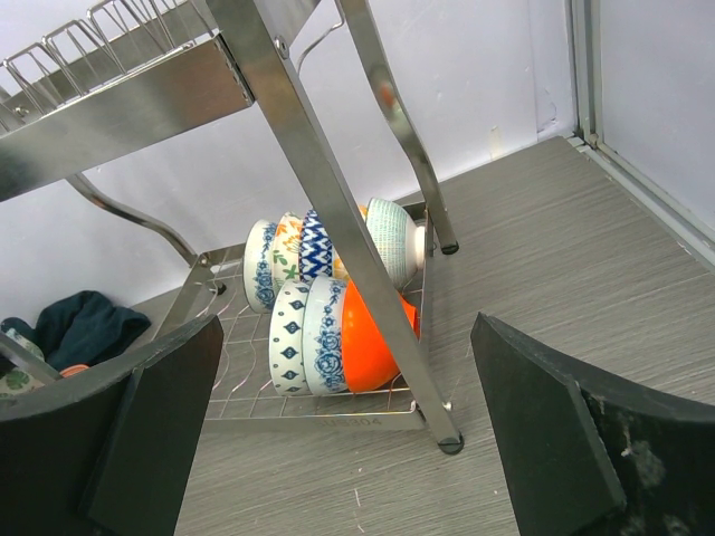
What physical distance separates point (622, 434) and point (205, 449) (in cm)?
51.5

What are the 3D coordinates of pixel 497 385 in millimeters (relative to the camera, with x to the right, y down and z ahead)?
(42, 33, 127)

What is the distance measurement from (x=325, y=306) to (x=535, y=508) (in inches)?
11.26

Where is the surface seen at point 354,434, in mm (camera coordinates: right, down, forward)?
(3, 162, 440)

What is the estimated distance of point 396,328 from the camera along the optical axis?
0.951 feet

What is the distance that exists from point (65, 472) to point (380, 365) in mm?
313

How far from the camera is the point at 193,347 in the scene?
0.415 ft

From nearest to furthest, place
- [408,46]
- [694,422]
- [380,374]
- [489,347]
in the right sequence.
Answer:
[694,422] < [489,347] < [380,374] < [408,46]

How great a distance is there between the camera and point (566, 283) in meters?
0.466

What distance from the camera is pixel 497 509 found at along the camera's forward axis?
0.343m

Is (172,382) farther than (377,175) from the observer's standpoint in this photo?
No

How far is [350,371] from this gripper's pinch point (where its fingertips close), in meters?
0.229

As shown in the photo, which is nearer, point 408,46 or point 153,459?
point 153,459

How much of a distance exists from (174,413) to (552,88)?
69.8 centimetres

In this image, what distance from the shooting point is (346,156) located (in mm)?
679

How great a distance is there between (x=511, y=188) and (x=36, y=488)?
629 millimetres

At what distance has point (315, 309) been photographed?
14.87 inches

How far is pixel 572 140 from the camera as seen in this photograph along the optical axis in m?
0.650

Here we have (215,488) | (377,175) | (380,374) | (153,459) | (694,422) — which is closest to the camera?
(694,422)

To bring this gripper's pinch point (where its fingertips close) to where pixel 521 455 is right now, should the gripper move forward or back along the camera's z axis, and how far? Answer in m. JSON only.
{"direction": "back", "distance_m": 0.041}

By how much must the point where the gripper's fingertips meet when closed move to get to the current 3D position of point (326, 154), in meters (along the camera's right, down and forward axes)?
(-0.009, -0.073, 0.054)

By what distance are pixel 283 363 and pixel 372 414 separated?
0.294 feet

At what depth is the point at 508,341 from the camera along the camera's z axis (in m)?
0.118

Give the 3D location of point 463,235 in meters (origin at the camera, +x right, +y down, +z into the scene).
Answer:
(0.148, -0.051, 0.585)

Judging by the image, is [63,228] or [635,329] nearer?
[635,329]

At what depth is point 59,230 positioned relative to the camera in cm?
71.6

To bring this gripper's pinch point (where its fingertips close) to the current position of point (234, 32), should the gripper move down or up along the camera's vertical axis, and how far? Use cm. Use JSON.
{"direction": "up", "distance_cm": 11.1}
